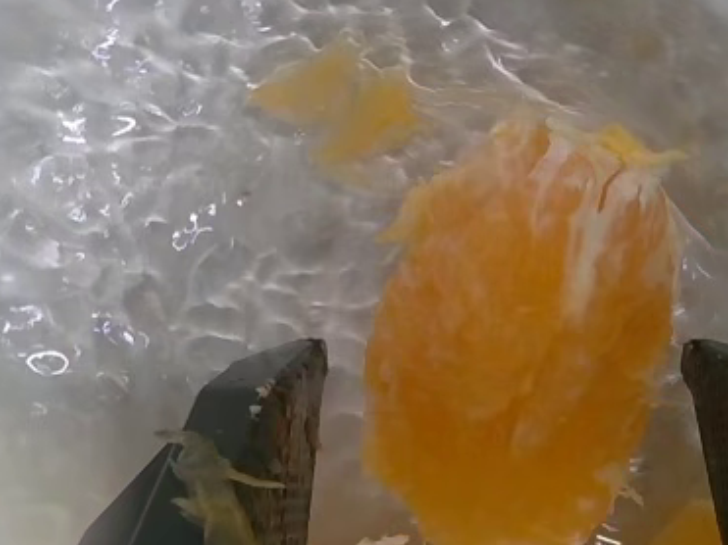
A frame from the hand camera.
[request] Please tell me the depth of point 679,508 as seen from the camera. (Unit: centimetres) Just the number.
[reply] 9.9
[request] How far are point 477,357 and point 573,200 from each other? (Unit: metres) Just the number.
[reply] 0.024
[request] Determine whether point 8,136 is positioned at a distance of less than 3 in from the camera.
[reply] No.
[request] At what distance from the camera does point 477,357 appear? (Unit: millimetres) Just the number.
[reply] 93
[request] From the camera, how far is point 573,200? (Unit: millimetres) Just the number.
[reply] 98
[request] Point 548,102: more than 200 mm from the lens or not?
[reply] No.
